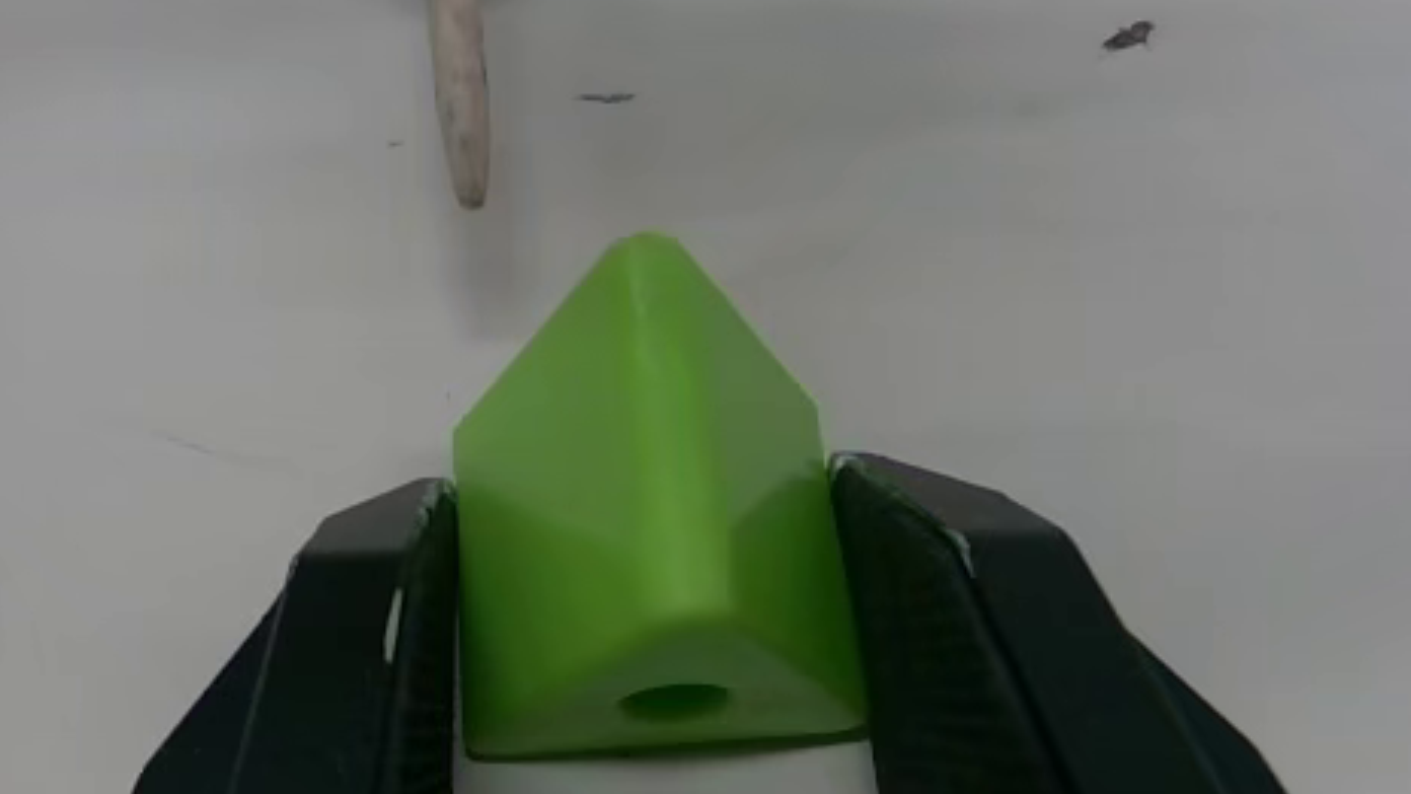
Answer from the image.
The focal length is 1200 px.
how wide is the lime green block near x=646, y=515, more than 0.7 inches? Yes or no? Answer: Yes.
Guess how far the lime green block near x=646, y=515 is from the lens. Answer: Looks like 3.1 inches.
